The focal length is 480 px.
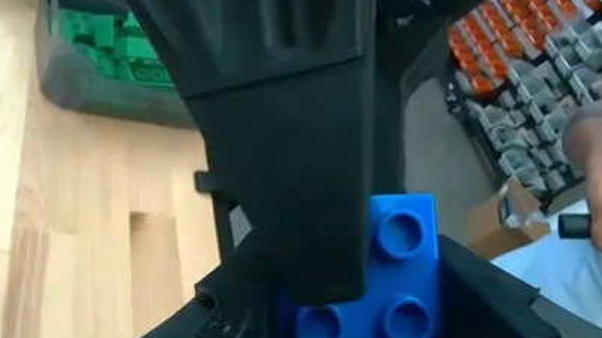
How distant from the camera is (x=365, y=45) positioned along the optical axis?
0.222 feet

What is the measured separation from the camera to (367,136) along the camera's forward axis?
0.07m

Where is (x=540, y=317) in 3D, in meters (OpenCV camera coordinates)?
(0.033, 0.020, 0.065)

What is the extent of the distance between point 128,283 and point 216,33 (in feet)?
1.25

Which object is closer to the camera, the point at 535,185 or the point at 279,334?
the point at 279,334

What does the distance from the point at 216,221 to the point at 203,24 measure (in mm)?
447

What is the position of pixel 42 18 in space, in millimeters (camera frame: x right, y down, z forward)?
(-250, -146, 467)

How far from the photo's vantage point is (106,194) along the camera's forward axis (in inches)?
17.39

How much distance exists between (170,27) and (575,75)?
4132mm

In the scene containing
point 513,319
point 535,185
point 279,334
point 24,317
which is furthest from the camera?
point 535,185

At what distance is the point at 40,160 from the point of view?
1.372ft

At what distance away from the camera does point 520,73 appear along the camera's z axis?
3899 millimetres

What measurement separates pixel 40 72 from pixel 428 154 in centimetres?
307.5

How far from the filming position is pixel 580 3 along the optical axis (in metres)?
3.74

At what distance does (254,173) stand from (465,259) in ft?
0.14

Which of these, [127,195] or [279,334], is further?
[127,195]

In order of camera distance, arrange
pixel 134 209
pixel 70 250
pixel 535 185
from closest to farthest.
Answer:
1. pixel 70 250
2. pixel 134 209
3. pixel 535 185

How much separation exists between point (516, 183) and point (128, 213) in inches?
127.17

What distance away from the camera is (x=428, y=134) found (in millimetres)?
3497

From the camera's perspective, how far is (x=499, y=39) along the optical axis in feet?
13.44

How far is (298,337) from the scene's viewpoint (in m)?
0.09

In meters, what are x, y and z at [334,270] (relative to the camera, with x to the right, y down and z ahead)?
(0.005, 0.015, 0.073)

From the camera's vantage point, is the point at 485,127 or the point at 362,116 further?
the point at 485,127
